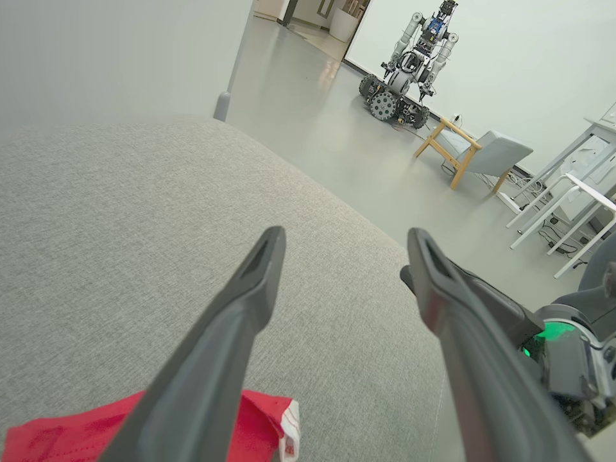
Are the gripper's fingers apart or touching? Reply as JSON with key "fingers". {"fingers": "apart"}
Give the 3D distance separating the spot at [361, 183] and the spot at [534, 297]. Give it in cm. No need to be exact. 101
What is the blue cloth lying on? The cloth is red; it's on a grey surface.
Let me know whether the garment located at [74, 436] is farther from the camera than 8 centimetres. Yes
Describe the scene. A gripper with two grey fingers is held over a grey, fabric-like surface, with a piece of red cloth at the bottom of the view. Beyond it is a room with a pale shiny floor, some furniture and a wheeled robot by a white wall. The whole view is tilted.
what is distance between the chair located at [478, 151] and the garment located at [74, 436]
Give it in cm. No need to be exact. 210
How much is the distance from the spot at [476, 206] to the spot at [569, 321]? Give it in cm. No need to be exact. 205
